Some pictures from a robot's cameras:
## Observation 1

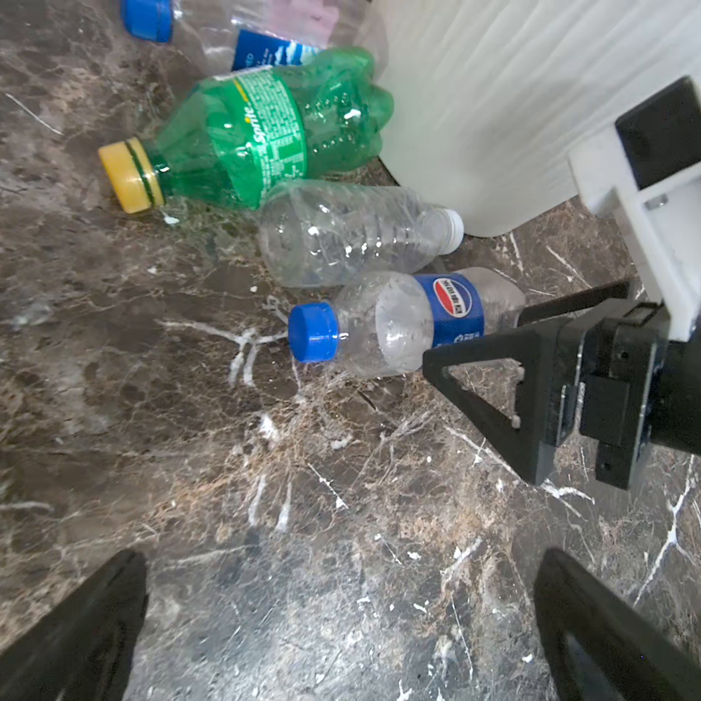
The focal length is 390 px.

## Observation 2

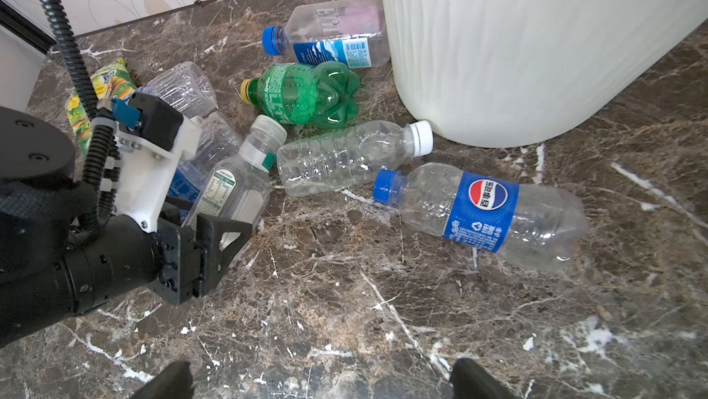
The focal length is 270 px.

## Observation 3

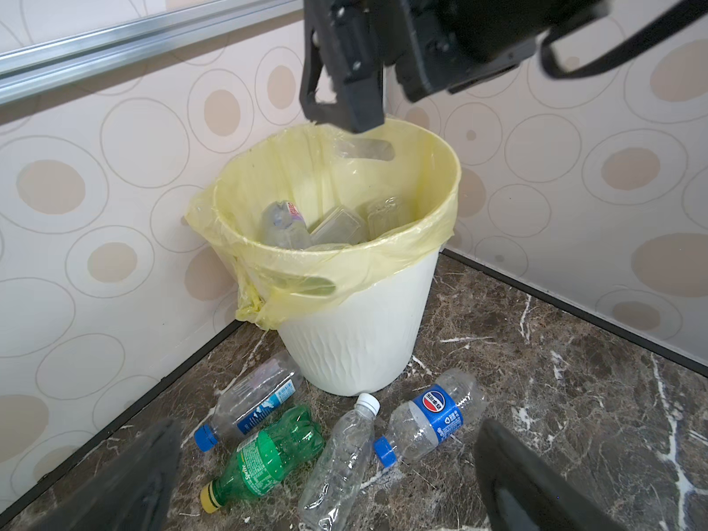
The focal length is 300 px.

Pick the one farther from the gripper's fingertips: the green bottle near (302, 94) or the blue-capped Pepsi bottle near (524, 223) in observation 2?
The green bottle
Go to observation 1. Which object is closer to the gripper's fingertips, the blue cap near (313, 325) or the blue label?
The blue cap
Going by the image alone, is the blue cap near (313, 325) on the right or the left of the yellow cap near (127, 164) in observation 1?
Right
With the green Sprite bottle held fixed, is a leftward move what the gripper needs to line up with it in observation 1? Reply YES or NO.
YES
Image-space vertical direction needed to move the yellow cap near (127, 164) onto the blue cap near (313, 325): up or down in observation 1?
Down
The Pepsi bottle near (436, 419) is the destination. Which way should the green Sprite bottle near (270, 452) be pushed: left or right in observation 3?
Right
